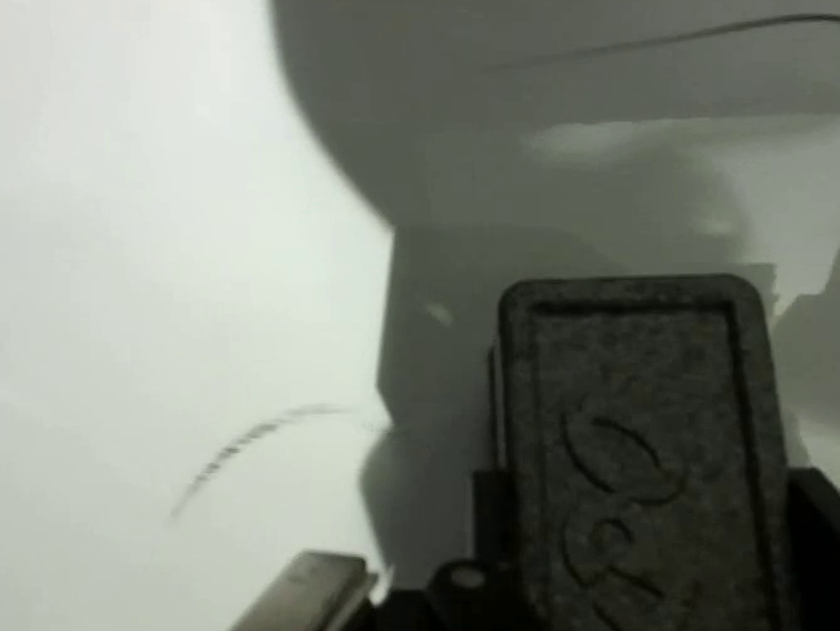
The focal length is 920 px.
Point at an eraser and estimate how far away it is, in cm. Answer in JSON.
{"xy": [648, 409], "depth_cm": 15.9}
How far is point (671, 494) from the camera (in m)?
0.153
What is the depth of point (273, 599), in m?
0.116
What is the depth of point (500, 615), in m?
0.113
